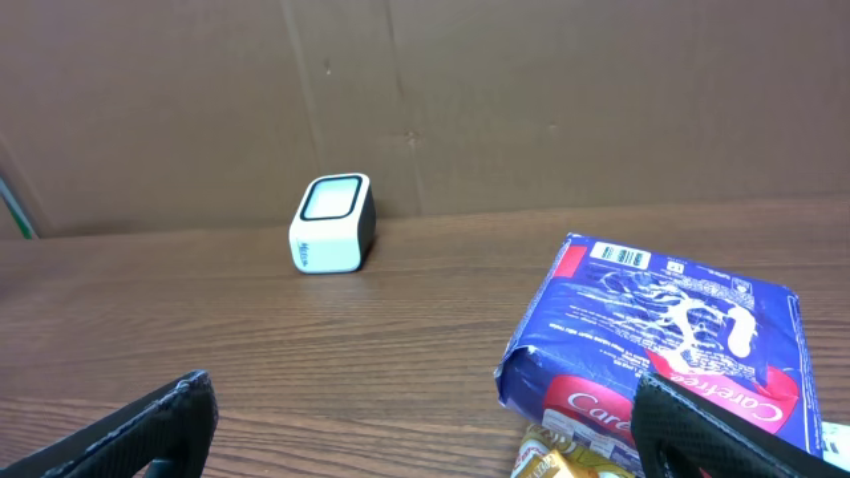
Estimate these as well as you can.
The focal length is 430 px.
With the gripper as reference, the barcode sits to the right.
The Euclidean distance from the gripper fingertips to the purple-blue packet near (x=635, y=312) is 17.1 centimeters.
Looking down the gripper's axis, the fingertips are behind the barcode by 16.4 centimeters.
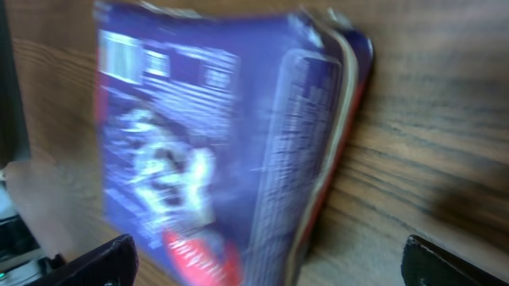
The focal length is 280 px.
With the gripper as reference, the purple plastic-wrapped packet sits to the left.
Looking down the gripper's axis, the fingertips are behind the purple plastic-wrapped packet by 1.9 centimeters.
